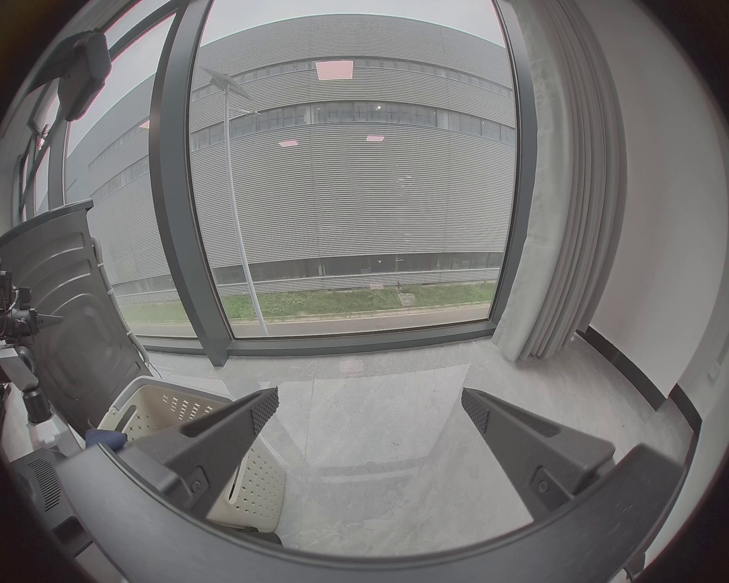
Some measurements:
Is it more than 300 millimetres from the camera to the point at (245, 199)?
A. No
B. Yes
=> B.
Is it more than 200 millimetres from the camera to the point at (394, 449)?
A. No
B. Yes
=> B.
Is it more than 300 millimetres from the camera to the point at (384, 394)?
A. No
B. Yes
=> B.
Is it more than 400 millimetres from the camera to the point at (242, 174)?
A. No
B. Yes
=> B.
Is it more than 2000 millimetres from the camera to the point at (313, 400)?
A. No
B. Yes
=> A.
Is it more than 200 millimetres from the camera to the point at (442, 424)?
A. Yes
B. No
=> A.
